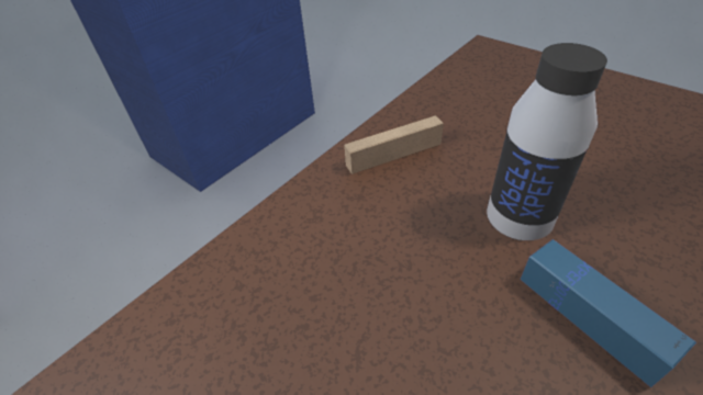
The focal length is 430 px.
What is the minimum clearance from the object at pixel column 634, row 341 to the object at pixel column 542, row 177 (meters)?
0.018
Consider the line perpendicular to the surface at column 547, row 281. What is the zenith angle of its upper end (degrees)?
90
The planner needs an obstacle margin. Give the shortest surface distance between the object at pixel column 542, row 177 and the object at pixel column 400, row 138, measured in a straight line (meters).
0.070
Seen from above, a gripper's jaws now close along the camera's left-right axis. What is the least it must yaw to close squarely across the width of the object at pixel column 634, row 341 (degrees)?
32
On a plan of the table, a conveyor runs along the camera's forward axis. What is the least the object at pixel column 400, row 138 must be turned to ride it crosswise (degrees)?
24
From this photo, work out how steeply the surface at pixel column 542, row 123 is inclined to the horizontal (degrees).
68
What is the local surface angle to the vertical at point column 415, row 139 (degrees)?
0
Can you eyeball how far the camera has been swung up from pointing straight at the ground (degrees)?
45
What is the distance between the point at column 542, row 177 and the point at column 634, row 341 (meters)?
0.093
